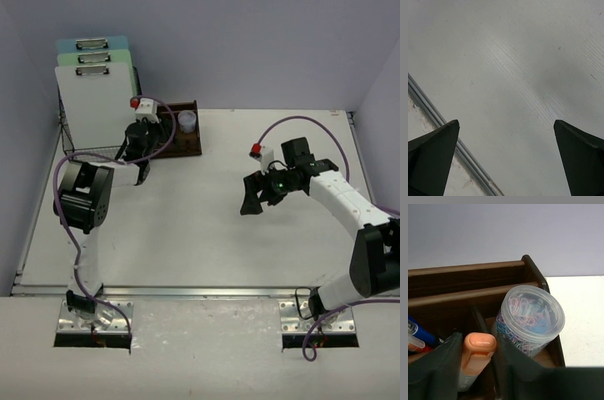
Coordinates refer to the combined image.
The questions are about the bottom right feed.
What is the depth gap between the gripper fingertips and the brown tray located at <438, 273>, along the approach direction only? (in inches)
~2.8 in
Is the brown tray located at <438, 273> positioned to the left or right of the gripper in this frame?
left
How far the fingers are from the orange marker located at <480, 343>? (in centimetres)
~1.7 cm
